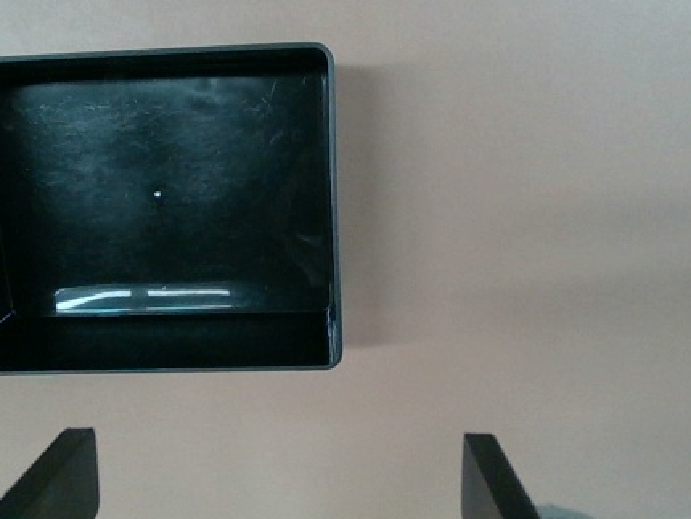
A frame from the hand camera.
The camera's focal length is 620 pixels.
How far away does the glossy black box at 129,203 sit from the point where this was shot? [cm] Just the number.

51.5

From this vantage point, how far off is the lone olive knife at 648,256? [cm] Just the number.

No lone olive knife visible

